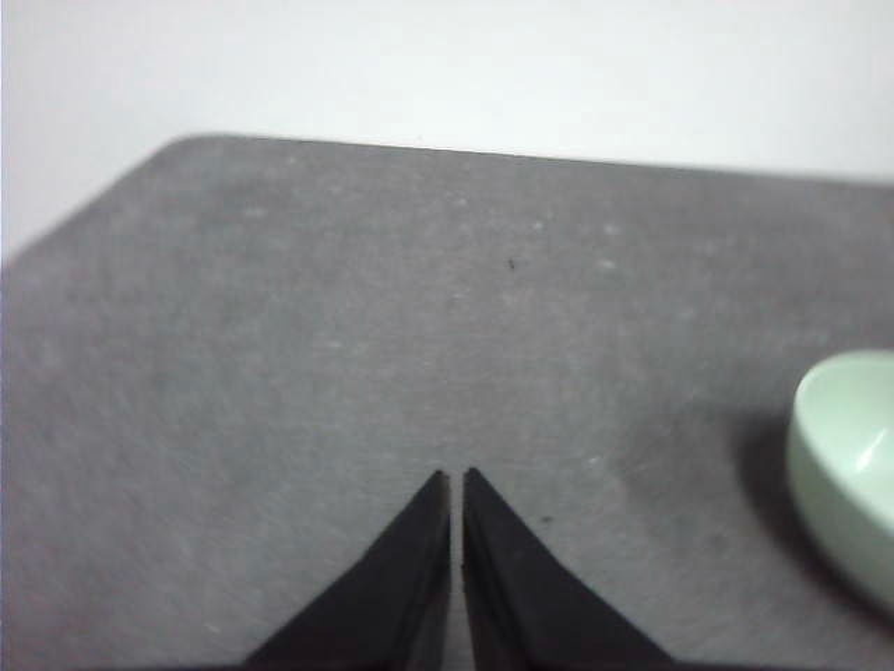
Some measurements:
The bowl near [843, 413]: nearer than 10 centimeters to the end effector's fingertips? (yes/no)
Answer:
no
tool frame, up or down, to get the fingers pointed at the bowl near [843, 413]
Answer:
down
